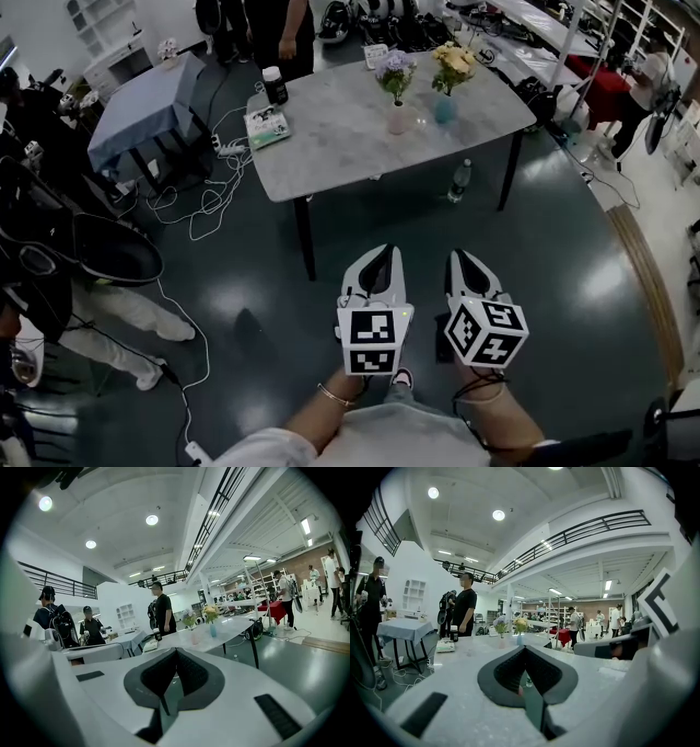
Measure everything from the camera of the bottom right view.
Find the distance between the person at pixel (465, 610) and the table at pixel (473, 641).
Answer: about 0.51m
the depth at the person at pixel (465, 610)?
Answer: about 1.01m
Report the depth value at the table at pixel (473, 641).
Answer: about 0.74m
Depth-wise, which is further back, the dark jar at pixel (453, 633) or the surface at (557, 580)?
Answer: the surface at (557, 580)
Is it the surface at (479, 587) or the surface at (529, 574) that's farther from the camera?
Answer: the surface at (479, 587)
